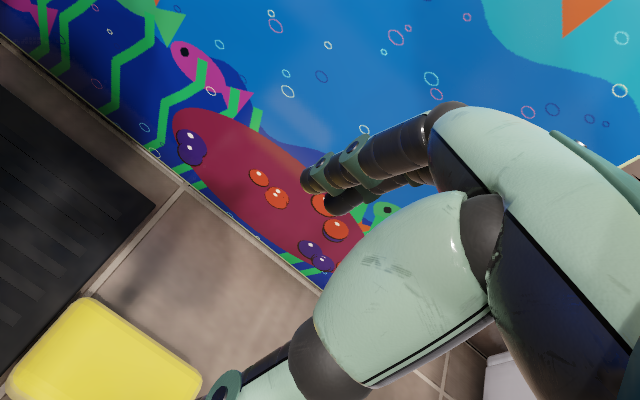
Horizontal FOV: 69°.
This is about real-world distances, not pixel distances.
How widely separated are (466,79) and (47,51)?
1.054 feet

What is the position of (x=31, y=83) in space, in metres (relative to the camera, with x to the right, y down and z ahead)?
(-0.233, -0.094, 0.377)

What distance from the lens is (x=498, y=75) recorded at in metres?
0.284

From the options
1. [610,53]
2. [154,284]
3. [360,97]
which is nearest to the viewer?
[610,53]

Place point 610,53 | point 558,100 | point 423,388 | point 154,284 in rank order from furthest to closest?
point 423,388, point 154,284, point 558,100, point 610,53

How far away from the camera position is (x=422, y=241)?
7.7 cm

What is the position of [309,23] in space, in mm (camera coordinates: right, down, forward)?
(-7, -113, 298)

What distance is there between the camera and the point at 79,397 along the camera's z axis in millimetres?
263

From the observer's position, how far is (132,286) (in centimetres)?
35.0

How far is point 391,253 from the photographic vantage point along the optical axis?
0.260 ft

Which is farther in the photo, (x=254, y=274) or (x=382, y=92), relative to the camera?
(x=254, y=274)

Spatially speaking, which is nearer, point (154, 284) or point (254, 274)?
point (154, 284)

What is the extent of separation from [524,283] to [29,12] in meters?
0.412

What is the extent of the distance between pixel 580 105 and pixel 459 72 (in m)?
0.074

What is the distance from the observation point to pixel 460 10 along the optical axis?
26.9cm

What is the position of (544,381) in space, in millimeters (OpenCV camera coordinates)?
(29, 23, 60)

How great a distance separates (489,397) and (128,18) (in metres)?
0.487

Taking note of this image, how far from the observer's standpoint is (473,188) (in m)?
0.085

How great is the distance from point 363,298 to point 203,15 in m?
0.288

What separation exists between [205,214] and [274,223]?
0.063m

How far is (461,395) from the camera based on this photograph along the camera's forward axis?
1.653ft

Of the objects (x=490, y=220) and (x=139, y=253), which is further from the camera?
(x=139, y=253)

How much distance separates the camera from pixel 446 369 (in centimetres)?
51.0
